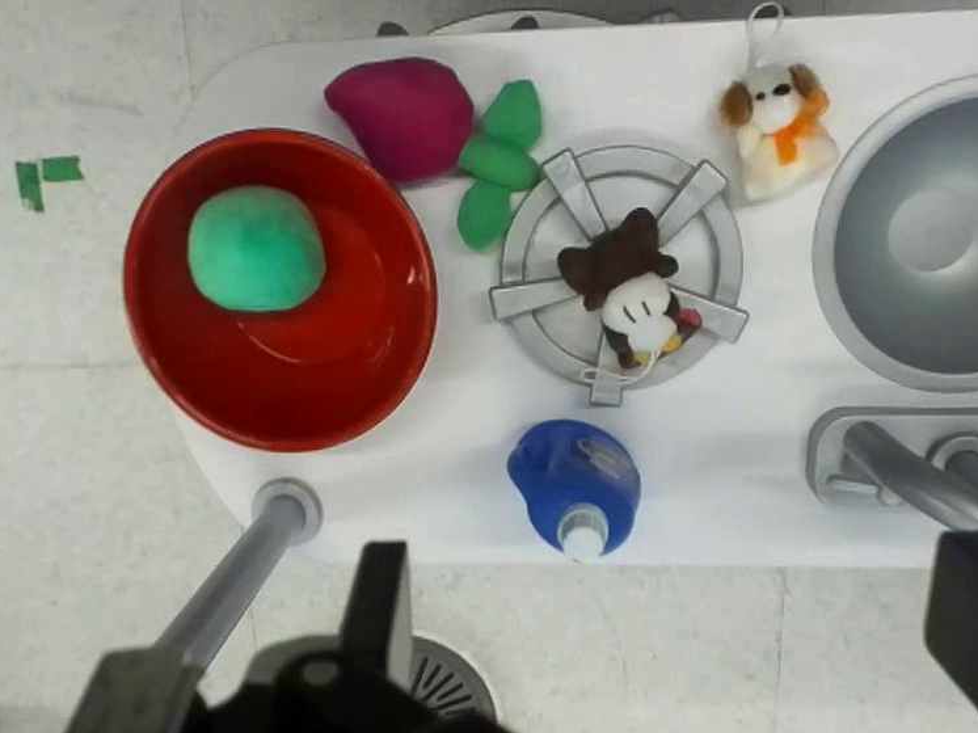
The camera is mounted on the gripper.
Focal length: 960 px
Prompt: In the image, going from the blue bottle seen at 574,475 to the red bowl seen at 370,354, is the direction up or down?
Response: up

Prompt: Is the red bowl seen at 370,354 less than 0.1 m in width? Yes or no?
Response: no

Prompt: Please say whether the red bowl seen at 370,354 appears left or right of the blue bottle seen at 574,475 in the photo.
Response: left

